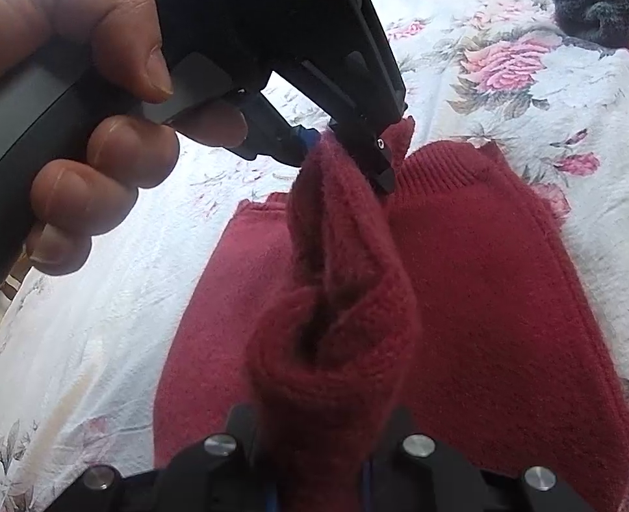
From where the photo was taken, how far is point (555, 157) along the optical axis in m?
0.265

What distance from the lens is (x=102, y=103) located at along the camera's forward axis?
9.7 centimetres

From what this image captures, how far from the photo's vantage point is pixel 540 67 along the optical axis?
36.0cm

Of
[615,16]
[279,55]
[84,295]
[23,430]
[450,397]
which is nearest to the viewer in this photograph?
[279,55]

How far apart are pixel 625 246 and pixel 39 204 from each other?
27.4cm

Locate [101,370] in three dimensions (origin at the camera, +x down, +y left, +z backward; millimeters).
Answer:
(127, 242, -396)

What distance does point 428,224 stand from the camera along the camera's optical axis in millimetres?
284

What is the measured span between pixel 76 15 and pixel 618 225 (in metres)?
0.282

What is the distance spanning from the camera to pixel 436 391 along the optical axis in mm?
190

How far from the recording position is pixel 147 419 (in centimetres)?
30.2

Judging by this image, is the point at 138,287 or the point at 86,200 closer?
the point at 86,200

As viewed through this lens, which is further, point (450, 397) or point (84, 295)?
point (84, 295)

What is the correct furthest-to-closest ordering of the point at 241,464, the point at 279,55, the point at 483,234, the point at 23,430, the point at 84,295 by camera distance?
1. the point at 84,295
2. the point at 23,430
3. the point at 483,234
4. the point at 279,55
5. the point at 241,464

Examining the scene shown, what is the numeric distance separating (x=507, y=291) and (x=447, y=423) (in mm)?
81

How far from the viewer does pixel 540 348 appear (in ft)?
0.559

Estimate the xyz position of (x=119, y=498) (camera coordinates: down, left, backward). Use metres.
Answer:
(0.046, 0.038, -0.061)

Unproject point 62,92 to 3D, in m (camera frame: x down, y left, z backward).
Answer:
(-0.045, 0.068, -0.086)

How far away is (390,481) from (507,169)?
27.5cm

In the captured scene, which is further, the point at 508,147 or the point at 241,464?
the point at 508,147

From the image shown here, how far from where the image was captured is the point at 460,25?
53.8 centimetres

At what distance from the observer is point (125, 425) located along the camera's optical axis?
311mm

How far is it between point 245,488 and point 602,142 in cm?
32.2

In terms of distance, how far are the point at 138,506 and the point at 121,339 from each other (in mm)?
418
